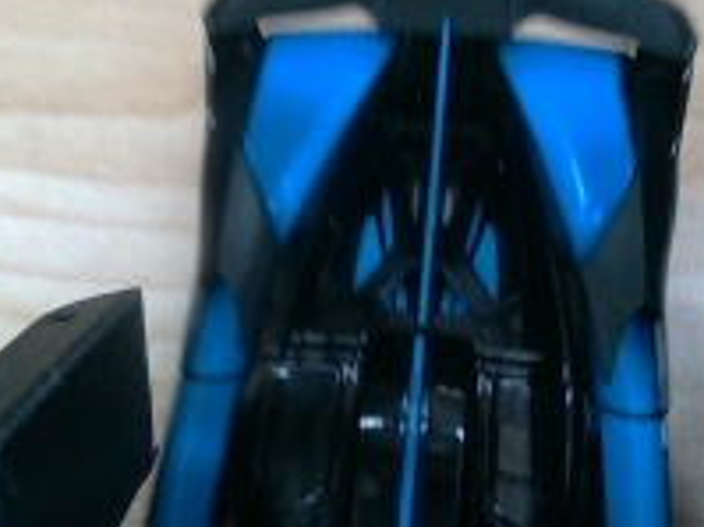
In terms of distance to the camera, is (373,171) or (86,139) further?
(86,139)

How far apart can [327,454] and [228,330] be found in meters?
0.017

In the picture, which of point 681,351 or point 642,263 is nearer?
point 642,263

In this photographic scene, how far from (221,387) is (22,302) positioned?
64mm

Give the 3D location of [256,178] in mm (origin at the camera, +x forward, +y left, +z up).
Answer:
(87, 11, 9)

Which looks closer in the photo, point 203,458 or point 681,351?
point 203,458

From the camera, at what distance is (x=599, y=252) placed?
83 millimetres

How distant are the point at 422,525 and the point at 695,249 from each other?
0.079m

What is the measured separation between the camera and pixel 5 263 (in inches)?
5.30

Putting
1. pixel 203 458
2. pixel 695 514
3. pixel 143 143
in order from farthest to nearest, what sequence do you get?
1. pixel 143 143
2. pixel 695 514
3. pixel 203 458

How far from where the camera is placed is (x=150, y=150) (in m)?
0.142

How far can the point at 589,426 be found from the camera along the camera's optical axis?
7.9cm

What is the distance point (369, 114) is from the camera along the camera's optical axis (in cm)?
8.9

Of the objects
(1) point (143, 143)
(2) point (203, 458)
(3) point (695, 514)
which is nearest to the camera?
(2) point (203, 458)

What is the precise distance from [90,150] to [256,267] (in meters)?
0.072

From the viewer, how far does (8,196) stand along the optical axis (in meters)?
0.140

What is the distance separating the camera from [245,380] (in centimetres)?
8.3

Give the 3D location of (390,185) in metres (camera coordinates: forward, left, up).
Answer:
(0.089, -0.005, 0.009)

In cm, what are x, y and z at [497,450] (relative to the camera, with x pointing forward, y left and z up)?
(7.9, -1.5, -2.0)

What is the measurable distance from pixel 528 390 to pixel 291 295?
2.8cm

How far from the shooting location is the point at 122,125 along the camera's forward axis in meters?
0.145

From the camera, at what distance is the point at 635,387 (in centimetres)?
7.9

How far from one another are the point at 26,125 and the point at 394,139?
0.087m
